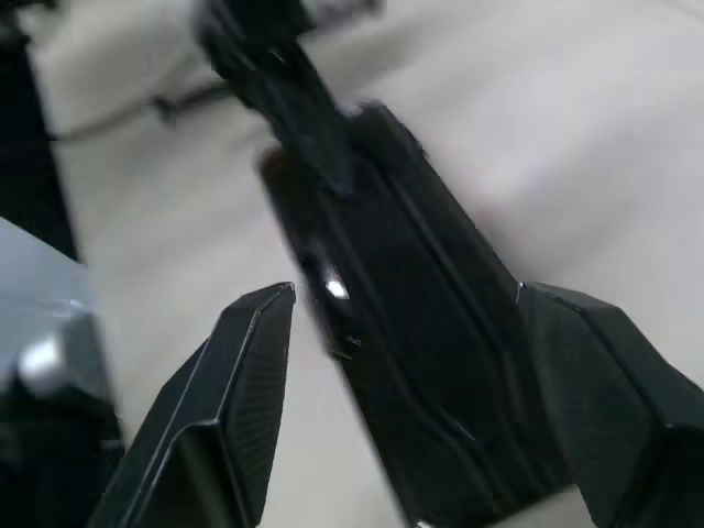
Who's closer to the camera, pixel (260, 380) or pixel (171, 108)? pixel (260, 380)
Pixel (301, 66) is how far from the camera in cm? Leave out the unit. 18.8
What is the depth value of pixel (221, 348) in cm? Leave out the unit. 7.0
